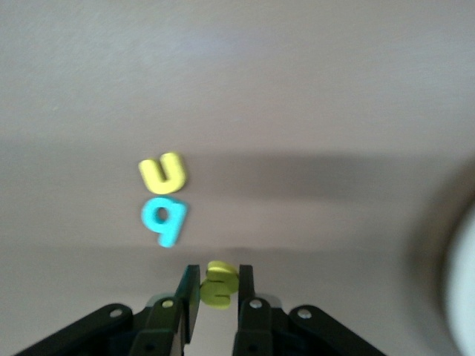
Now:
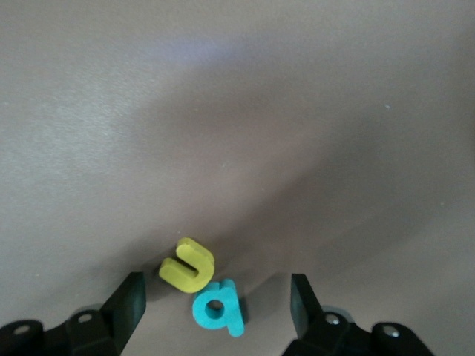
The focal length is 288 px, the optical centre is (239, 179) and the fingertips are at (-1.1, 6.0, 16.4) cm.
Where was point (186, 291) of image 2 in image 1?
[150, 188]
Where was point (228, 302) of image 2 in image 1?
[174, 217]
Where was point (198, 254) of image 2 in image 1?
[175, 168]
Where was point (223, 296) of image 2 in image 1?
[175, 209]
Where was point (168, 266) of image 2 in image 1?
[149, 163]
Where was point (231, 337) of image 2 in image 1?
[159, 244]
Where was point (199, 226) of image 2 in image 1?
[188, 149]
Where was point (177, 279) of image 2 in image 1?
[150, 176]
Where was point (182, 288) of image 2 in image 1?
[148, 184]
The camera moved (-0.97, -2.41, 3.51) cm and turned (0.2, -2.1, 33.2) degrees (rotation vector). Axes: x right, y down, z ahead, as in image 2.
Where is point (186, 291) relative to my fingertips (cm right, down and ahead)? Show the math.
In image 1: (150, 188)
Lens distortion: small
Without the rotation = (150, 188) rotated by (-0.2, 2.1, -33.2) degrees = (180, 233)
Shift in y = 233 - 291 = -58 px
Pixels from centre = 233 - 179 = 54 px
Depth = (focal length * move down - pixels from centre * move ahead) / shift = (288 * (-2.41) - 54 * 3.51) / (-58) = (-694.08 - 189.54) / (-58) = -883.62 / (-58) = 15.2 cm
Right of the camera = (x - centre x) * depth / focal length = (186 - 239) * 15.2 / 288 = -2.8 cm
Down from the camera = (y - centre y) * depth / focal length = (291 - 179) * 15.2 / 288 = 5.9 cm
From the fingertips = (right, down, depth) - fingertips = (-2.8, 5.9, 15.2) - (-1.1, 6.0, 16.4) = (-1.7, -0.1, -1.2) cm
If I closed now, would that point be between the fingertips? yes
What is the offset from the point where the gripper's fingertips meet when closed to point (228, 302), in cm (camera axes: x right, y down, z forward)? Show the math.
In image 1: (174, 217)
Lens distortion: small
Without the rotation = (174, 217) rotated by (-0.2, 2.1, -33.2) degrees = (216, 244)
Shift in y = 244 - 302 = -58 px
Pixels from centre = 244 - 179 = 65 px
Depth = (focal length * move down - pixels from centre * move ahead) / shift = (288 * (-2.41) - 65 * 3.51) / (-58) = (-694.08 - 228.15) / (-58) = -922.23 / (-58) = 15.9 cm
Right of the camera = (x - centre x) * depth / focal length = (228 - 239) * 15.9 / 288 = -0.6 cm
Down from the camera = (y - centre y) * depth / focal length = (302 - 179) * 15.9 / 288 = 6.8 cm
From the fingertips = (right, down, depth) - fingertips = (-0.6, 6.8, 15.9) - (-1.1, 6.0, 16.4) = (0.5, 0.8, -0.5) cm
If I closed now, would that point be between the fingertips? yes
